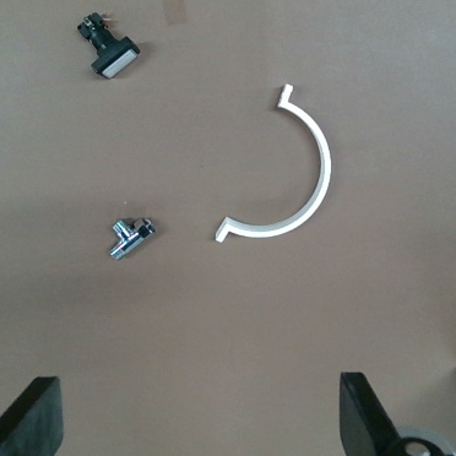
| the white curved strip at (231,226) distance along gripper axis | 39.2 cm |
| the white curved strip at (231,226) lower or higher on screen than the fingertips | higher |
